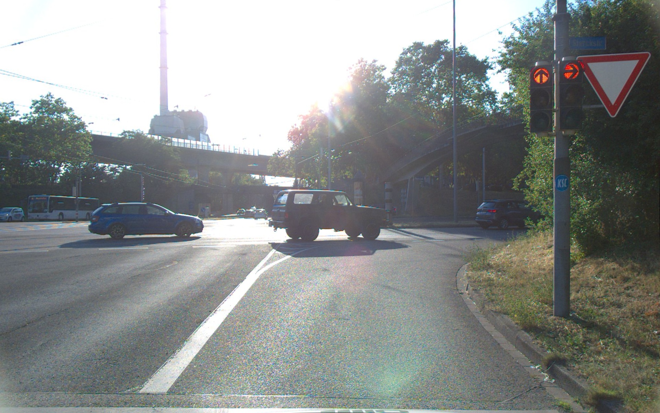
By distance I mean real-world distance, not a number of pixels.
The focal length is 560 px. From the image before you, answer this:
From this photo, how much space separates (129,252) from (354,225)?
357 inches

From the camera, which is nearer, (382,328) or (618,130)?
(382,328)

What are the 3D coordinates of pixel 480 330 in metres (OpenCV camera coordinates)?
(1.79, 1.50, 6.86)

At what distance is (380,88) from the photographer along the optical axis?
77.4 m

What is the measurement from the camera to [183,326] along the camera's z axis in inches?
270

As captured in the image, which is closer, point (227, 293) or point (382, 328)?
point (382, 328)

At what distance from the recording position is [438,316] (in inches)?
303

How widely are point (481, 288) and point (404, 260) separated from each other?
5781 millimetres

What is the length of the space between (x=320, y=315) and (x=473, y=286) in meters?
3.39

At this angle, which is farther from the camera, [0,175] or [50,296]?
[0,175]

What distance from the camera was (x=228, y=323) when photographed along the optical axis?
7.10 metres

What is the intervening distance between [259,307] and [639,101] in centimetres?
670

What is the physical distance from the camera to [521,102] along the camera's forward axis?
39.0ft

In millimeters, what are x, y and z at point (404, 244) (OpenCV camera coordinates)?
(2509, 1425, 20038)

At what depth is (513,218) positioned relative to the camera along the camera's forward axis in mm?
30600

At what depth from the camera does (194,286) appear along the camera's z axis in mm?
10135

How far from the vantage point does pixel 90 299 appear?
8805 mm

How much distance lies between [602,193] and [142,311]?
7741mm

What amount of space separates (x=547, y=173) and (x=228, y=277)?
742 centimetres

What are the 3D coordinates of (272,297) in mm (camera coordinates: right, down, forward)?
(-1022, 1461, 9030)

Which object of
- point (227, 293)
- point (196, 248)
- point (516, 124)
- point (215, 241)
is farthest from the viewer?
point (516, 124)

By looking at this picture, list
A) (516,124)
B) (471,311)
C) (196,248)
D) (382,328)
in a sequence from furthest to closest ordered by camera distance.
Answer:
(516,124)
(196,248)
(471,311)
(382,328)

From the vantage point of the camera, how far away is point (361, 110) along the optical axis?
254 ft
